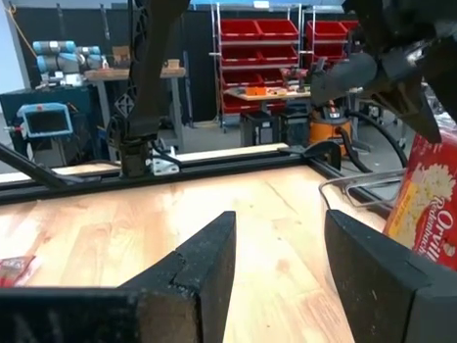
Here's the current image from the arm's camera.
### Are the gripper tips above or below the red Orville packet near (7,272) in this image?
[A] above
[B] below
A

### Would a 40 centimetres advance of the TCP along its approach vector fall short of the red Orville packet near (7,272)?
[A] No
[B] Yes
A

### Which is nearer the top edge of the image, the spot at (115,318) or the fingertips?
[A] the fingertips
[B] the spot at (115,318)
A

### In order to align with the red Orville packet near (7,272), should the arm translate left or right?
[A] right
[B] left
B

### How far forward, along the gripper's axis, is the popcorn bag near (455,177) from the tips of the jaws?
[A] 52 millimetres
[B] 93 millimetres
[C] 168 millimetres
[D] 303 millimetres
C

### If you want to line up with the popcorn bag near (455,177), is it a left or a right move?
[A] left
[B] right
B

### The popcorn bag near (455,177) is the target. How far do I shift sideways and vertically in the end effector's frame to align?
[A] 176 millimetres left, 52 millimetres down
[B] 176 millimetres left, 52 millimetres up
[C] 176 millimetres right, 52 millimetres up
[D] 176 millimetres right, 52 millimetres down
D

